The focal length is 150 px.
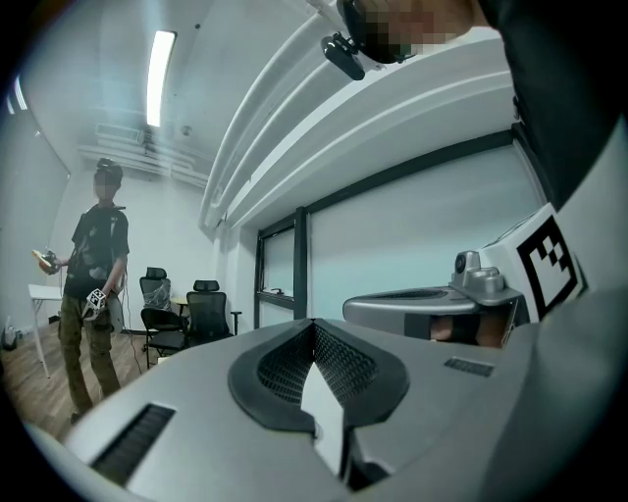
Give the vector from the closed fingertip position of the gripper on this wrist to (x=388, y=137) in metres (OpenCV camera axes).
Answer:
(0.364, -0.618, 0.485)

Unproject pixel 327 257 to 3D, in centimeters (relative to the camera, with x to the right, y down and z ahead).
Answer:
(10.7, 5.9, 117.5)

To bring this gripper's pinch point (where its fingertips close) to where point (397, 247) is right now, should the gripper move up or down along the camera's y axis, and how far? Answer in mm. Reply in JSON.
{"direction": "up", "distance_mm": 68}

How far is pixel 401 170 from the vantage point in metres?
0.772

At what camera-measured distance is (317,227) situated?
130.0 centimetres

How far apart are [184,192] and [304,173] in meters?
2.603

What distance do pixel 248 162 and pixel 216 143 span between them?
5.815 ft

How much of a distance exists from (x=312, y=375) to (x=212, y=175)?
1607 millimetres

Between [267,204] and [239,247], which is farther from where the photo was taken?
[239,247]

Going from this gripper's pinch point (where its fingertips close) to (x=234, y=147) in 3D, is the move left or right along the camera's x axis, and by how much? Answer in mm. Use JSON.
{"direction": "left", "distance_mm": 570}

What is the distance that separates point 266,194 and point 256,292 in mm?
1237

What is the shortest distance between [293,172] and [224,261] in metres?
1.886

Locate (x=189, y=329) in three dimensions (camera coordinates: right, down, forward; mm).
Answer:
(-1422, 921, 1292)

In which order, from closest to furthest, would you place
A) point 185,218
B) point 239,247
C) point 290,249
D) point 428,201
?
point 428,201, point 290,249, point 239,247, point 185,218

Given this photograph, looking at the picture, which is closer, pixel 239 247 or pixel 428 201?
pixel 428 201

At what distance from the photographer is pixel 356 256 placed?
38.82 inches

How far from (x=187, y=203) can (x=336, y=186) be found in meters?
2.696

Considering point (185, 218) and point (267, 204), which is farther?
point (185, 218)

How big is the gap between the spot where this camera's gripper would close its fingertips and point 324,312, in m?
1.106

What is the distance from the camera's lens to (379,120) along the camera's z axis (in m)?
0.581

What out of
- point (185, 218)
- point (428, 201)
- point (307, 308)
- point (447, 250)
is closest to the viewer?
point (447, 250)

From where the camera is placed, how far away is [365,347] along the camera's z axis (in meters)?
0.070

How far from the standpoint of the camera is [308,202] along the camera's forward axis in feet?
4.233

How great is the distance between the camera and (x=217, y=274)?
6.787ft

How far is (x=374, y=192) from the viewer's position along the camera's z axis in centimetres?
93.7

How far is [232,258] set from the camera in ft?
6.501

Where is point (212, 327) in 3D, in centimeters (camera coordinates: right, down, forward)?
(-120.8, 93.4, 145.6)
